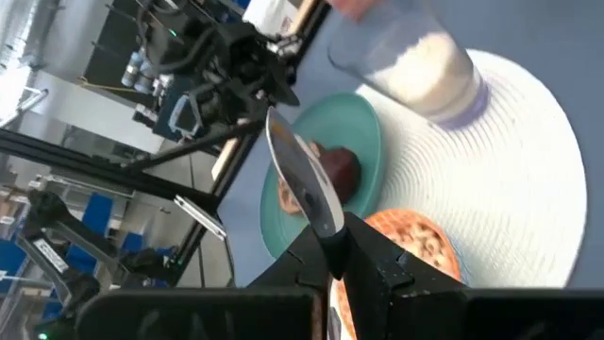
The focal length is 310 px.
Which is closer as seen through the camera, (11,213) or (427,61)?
(427,61)

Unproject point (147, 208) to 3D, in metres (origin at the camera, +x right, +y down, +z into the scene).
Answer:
(-2.437, 0.587, 4.702)

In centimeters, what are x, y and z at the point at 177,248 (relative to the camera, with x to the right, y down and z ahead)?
(-35.7, 22.1, 85.5)

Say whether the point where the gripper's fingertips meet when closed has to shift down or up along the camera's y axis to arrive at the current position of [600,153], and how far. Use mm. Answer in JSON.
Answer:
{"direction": "up", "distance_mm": 31}

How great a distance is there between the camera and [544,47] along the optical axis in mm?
265

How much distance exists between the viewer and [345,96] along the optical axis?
42.6 centimetres

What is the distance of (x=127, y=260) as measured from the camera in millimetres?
753

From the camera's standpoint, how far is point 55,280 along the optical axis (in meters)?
0.651

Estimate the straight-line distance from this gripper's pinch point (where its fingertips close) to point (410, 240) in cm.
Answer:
17.4

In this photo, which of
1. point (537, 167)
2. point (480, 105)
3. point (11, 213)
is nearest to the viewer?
point (537, 167)

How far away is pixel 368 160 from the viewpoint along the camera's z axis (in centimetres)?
37.8

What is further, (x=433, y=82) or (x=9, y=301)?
(x=9, y=301)

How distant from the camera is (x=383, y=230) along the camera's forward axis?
0.277m

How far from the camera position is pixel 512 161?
0.258 m

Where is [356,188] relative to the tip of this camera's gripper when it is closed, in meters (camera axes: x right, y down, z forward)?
(0.052, 0.003, 0.255)

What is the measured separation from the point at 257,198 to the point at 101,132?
16.517 feet

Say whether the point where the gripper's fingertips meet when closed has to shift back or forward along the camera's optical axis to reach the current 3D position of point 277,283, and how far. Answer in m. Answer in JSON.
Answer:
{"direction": "back", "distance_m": 0.051}

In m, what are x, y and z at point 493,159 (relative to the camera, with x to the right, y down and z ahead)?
(0.170, -0.010, 0.271)

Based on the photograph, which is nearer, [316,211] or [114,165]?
[316,211]

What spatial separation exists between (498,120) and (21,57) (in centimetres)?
549.1

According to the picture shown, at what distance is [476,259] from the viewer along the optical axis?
0.256 m

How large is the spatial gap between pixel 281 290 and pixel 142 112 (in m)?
3.133

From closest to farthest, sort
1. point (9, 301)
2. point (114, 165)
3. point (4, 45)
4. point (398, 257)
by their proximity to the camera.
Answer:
1. point (398, 257)
2. point (114, 165)
3. point (9, 301)
4. point (4, 45)

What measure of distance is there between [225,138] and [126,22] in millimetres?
4495

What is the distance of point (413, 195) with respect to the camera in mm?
323

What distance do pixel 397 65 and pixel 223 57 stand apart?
0.283 meters

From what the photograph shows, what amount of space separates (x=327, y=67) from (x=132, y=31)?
15.239ft
